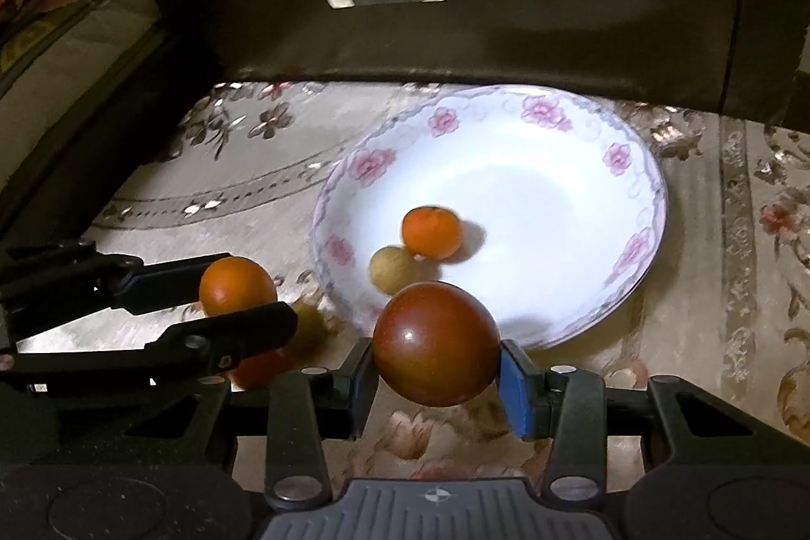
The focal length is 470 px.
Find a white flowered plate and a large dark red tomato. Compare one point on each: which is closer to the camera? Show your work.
White flowered plate: pixel (555, 187), depth: about 25.6 cm
Large dark red tomato: pixel (435, 337), depth: about 12.3 cm
Depths: 12.3 < 25.6
Closer: large dark red tomato
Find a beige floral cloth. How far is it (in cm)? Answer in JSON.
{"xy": [753, 303], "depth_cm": 19.1}
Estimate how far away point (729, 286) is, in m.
0.200
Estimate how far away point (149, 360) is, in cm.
10.3
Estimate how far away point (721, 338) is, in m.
0.186
